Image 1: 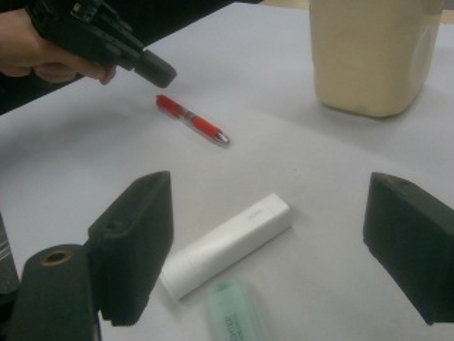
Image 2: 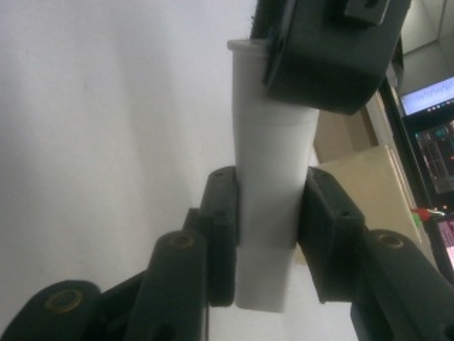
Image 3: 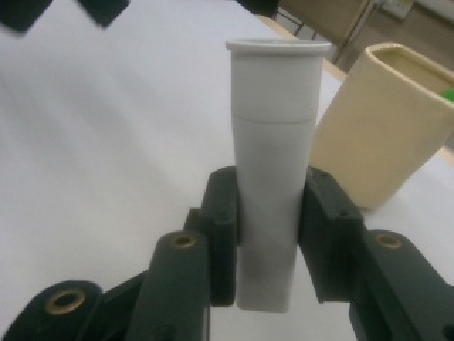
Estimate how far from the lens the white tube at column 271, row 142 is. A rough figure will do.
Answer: 8 cm.
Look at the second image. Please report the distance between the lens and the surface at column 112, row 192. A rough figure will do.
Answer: 15 cm.
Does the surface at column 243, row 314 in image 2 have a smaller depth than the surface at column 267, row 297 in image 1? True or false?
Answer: False.
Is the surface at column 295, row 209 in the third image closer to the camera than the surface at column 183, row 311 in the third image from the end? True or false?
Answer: True.
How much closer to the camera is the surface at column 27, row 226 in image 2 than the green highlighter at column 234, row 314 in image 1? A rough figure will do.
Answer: 4 cm.
